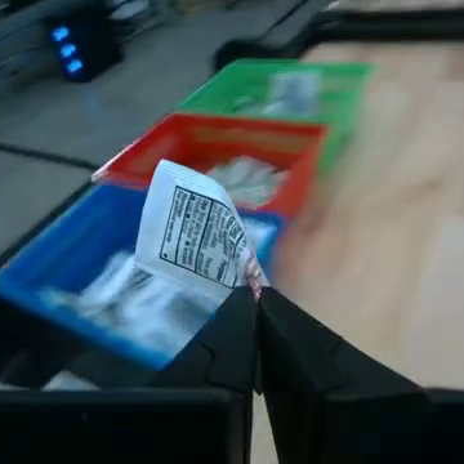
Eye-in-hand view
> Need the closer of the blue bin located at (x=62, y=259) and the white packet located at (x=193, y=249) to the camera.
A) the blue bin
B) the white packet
B) the white packet
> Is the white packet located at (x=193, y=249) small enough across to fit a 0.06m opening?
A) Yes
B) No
A) Yes
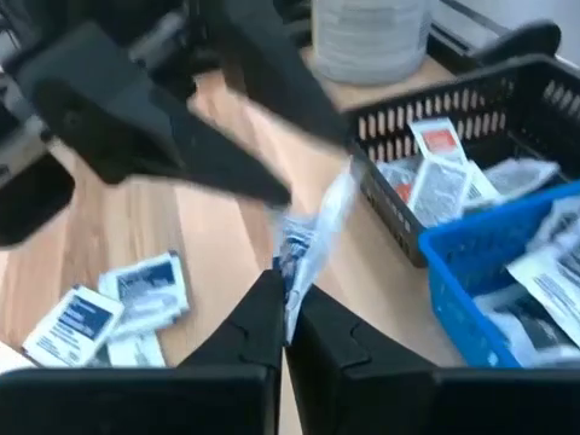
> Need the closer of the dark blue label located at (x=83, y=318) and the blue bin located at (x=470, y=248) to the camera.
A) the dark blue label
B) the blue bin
B) the blue bin
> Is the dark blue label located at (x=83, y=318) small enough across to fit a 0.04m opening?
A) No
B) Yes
B) Yes
